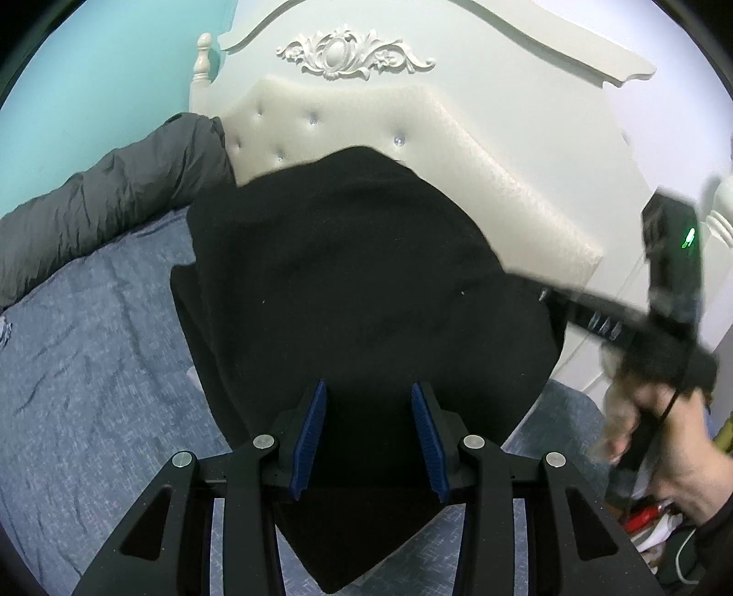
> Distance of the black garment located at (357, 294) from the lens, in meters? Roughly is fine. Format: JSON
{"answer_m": 0.14}
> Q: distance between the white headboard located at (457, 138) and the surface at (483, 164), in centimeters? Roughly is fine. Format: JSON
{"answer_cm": 5}
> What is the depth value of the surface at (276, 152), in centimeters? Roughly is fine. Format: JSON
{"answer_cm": 55}
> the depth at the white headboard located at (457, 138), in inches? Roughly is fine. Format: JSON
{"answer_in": 13}
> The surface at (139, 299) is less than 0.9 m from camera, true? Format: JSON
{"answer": true}
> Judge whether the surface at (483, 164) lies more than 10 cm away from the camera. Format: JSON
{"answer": true}
